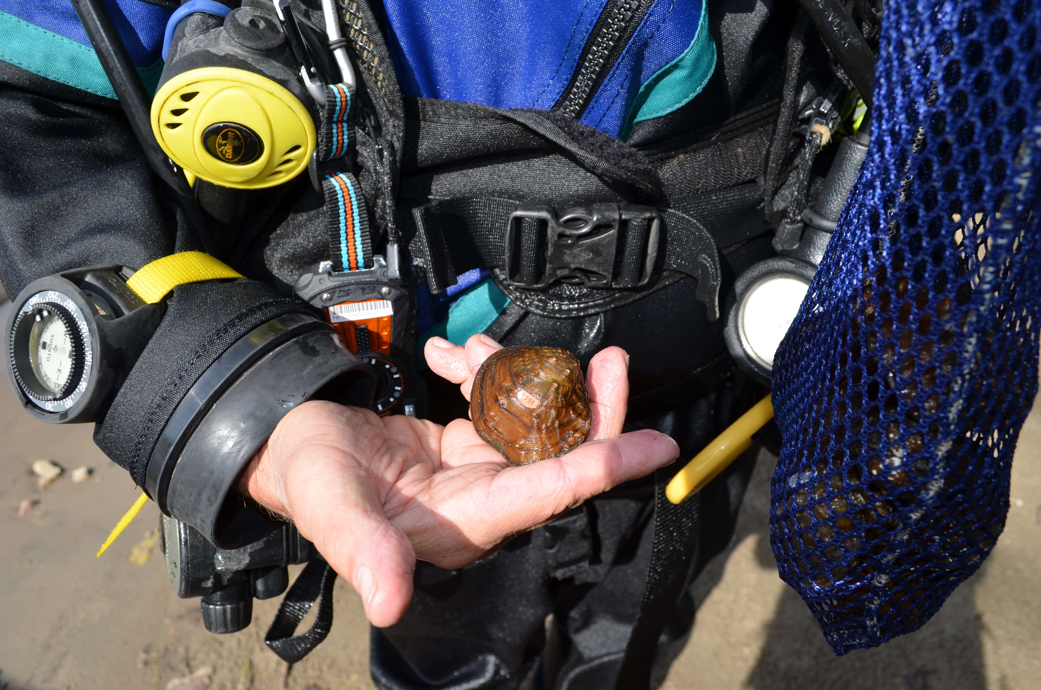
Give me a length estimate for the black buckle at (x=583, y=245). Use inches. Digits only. 2.8
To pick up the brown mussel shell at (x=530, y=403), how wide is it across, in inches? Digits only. 2.3
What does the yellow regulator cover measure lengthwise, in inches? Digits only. 2.7
